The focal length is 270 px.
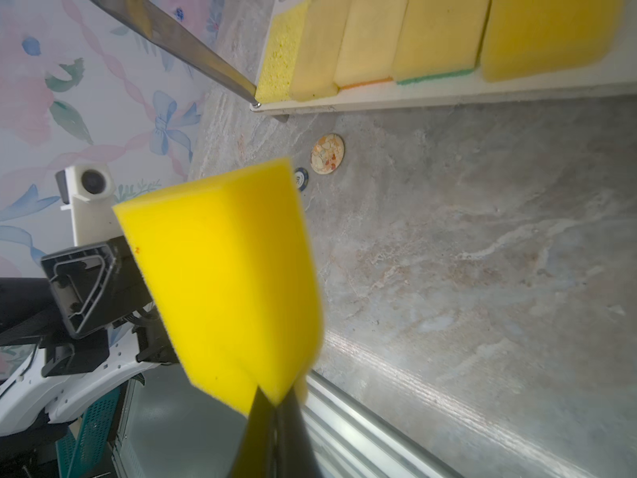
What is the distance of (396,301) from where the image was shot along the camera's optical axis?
34.0 centimetres

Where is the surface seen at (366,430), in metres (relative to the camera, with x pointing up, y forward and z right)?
(-0.220, 0.340, 0.055)

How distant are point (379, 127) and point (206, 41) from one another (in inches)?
23.82

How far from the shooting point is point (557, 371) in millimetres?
264

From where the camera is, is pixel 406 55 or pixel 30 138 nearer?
pixel 406 55

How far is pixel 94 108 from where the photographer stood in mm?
503

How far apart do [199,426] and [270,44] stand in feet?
2.167

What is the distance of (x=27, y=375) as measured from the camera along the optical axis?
29.7 cm

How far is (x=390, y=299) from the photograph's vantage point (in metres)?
0.344

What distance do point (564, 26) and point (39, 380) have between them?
611 mm

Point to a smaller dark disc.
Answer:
(300, 178)

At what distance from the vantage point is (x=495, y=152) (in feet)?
1.006

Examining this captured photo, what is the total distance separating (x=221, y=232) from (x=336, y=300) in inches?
13.01

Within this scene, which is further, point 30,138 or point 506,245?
point 30,138

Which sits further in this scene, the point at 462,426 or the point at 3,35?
the point at 3,35

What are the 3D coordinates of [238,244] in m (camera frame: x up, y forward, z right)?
(-0.001, 0.067, -0.021)

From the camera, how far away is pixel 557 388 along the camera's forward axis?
263mm

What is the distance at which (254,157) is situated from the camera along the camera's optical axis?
514mm
